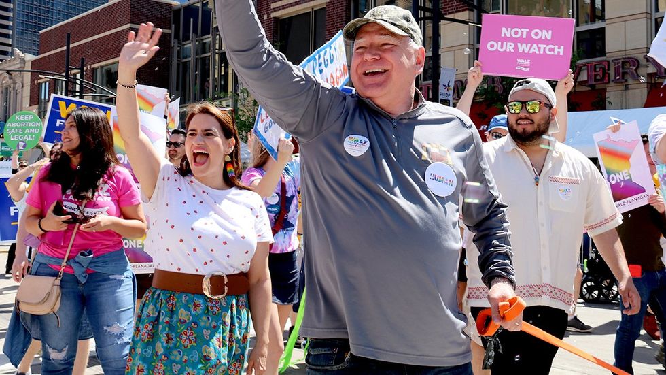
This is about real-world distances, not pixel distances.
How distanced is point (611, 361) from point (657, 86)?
31.0ft

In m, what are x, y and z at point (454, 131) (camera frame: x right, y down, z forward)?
(0.44, -0.20, 2.42)

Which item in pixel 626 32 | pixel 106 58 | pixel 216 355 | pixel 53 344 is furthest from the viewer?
pixel 106 58

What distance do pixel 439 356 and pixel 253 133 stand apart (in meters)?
3.85

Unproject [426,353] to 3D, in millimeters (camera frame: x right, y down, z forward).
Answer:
(298, 529, 2139)

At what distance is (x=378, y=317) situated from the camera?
6.97 feet

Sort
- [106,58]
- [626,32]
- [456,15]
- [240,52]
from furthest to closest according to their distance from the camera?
[106,58]
[456,15]
[626,32]
[240,52]

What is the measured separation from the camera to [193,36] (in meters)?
30.5

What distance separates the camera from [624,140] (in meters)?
5.46

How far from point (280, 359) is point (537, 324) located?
232 cm

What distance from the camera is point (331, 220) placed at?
220 centimetres

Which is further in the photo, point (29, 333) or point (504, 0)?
point (504, 0)

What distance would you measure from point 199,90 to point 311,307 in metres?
28.3

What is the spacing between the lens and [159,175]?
3230 millimetres

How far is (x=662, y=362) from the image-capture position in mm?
6066

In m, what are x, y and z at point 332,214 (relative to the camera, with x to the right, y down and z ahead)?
(0.00, 0.09, 2.20)

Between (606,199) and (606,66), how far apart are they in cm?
1197

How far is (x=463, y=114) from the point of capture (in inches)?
100

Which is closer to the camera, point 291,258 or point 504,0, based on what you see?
point 291,258

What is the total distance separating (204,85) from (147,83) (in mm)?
3914

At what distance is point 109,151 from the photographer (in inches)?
168

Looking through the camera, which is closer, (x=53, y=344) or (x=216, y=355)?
(x=216, y=355)

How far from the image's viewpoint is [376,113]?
235 cm
